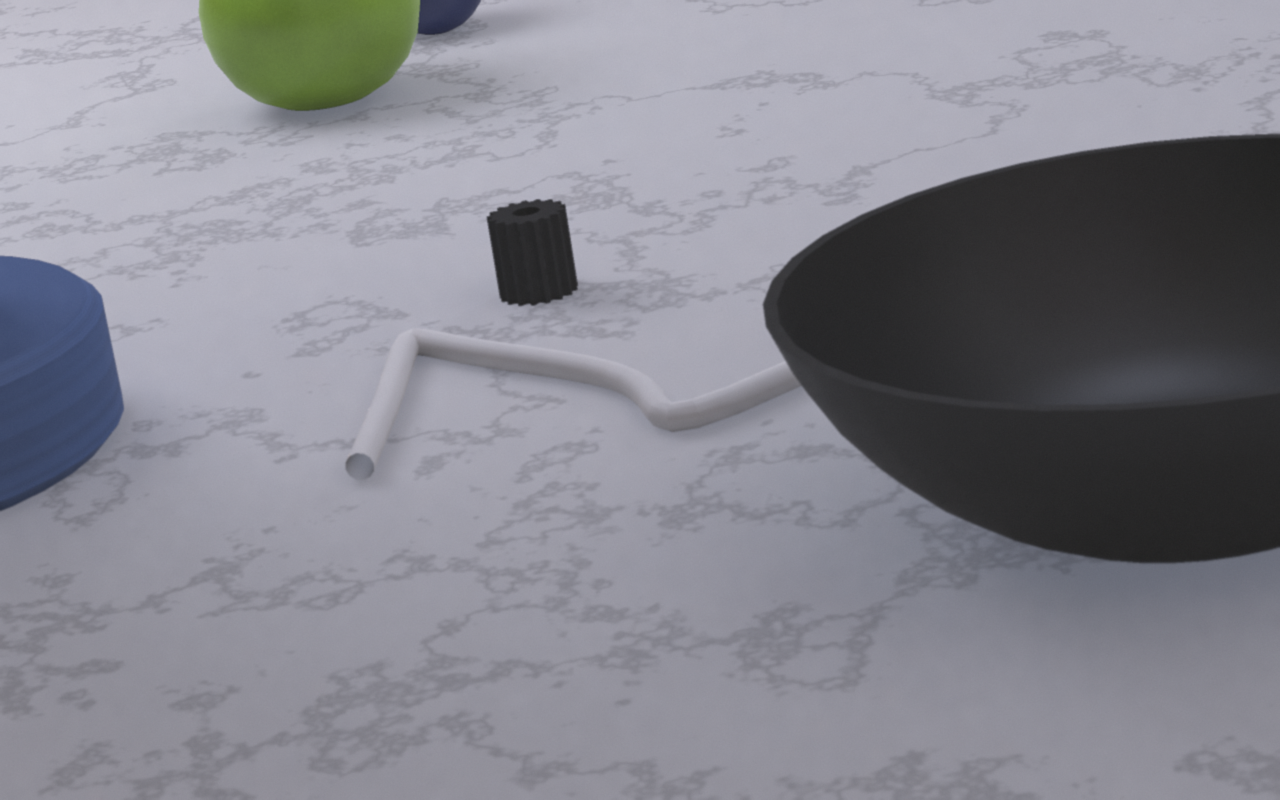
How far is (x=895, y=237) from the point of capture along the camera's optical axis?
2.599 ft

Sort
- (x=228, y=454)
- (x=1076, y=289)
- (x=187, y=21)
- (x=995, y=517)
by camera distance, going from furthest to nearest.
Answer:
(x=187, y=21) → (x=228, y=454) → (x=1076, y=289) → (x=995, y=517)

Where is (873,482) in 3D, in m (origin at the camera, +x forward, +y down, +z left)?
(0.780, 0.018, -0.052)

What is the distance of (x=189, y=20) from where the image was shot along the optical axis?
131.0cm

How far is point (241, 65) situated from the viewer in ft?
3.72

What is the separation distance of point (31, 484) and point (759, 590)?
0.671 feet

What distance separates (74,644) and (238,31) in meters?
0.41

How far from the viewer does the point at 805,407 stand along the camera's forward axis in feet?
2.73

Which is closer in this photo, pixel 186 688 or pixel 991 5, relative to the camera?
pixel 186 688

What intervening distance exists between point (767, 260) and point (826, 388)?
241mm

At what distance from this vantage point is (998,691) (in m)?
0.67

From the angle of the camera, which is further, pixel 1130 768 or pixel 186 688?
pixel 186 688

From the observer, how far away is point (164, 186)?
109.7 cm

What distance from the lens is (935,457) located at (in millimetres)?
687

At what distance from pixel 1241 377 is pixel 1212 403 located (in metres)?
0.14

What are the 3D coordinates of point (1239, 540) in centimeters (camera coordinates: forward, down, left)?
(69.1, 2.8, -11.8)

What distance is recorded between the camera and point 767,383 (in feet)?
2.74
